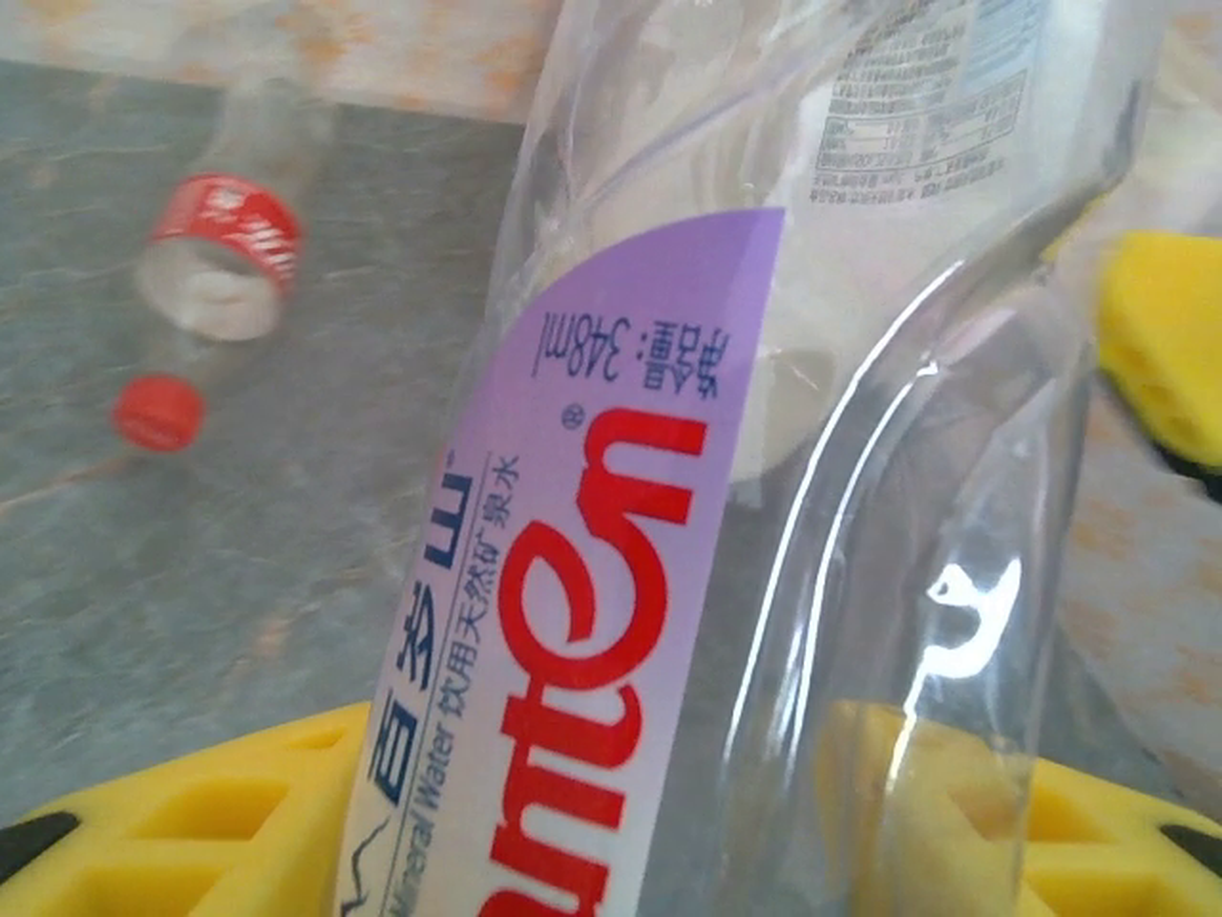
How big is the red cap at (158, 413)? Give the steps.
Physical size ~ 3.1 cm
Edge pixels: (143, 445), (177, 376)
Size in the image = sqrt((177 - 143)**2 + (445 - 376)**2) = 77 px
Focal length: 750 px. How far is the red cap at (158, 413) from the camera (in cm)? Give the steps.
Distance from the camera = focal length * physical size / size in the image = 750 * 3.1 / 77 = 30.2 cm
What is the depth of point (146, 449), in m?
0.32
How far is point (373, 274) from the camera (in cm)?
43.8
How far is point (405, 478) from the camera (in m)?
0.38
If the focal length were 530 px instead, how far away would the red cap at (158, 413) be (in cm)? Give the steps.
Distance from the camera = focal length * physical size / size in the image = 530 * 3.1 / 77 = 21.3 cm
